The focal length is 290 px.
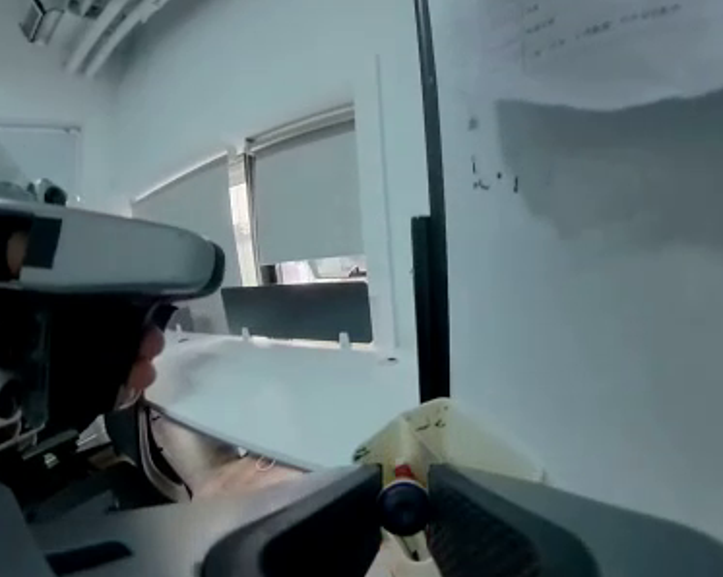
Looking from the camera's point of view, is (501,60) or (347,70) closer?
(501,60)

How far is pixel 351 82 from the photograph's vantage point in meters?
1.092

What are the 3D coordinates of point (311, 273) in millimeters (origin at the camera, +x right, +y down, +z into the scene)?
(-246, -73, 1442)

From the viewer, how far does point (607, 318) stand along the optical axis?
0.109 meters

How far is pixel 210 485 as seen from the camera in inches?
48.60

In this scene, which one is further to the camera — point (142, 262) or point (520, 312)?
point (520, 312)

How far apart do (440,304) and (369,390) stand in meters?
0.570

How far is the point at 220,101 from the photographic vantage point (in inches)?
56.69

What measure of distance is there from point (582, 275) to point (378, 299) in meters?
0.950

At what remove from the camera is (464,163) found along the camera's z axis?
200 millimetres

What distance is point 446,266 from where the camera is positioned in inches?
9.26

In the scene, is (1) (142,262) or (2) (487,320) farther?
(2) (487,320)

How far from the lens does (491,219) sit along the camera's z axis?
181mm

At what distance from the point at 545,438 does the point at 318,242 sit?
1298mm

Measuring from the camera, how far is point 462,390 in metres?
0.233

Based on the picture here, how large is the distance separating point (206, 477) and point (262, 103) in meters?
1.896

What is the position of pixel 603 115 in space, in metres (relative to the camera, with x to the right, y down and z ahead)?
(0.106, -0.084, 0.099)

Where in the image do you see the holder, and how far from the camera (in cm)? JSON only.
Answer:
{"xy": [442, 430], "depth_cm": 24.9}
